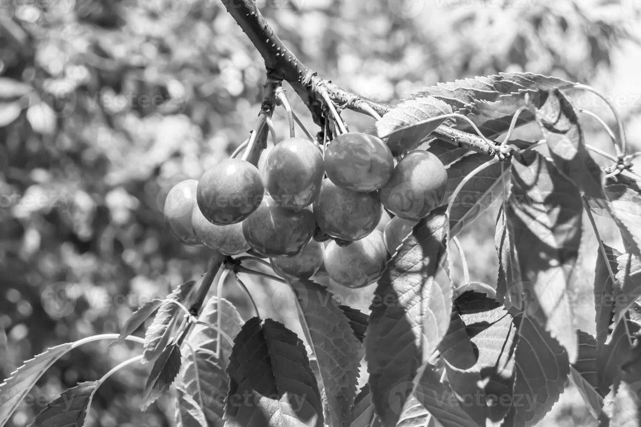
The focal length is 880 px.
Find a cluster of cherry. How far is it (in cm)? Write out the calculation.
Location: (310, 205)
Edge pixels: (166, 217), (443, 196)
Apparent span = sqrt((443 - 166)^2 + (217 - 196)^2) = 278 px
Physical span: about 8.4 cm
Depth = focal length * physical span / apparent span = 880 * 8.4 / 278 = 26.6 cm
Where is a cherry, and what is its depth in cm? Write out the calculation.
Location: (278, 229)
Edge pixels: (242, 228), (313, 230)
Apparent span = sqrt((313 - 242)^2 + (230 - 228)^2) = 71 px
Physical span: about 2.2 cm
Depth = focal length * physical span / apparent span = 880 * 2.2 / 71 = 27.3 cm
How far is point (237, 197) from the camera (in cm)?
26.2
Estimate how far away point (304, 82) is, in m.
0.291
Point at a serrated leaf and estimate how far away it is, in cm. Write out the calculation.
Location: (543, 245)
Edge pixels: (535, 154), (570, 359)
Apparent span = sqrt((570 - 535)^2 + (359 - 154)^2) = 208 px
Physical span: about 5.4 cm
Depth = focal length * physical span / apparent span = 880 * 5.4 / 208 = 22.8 cm
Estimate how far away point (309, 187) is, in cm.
26.4
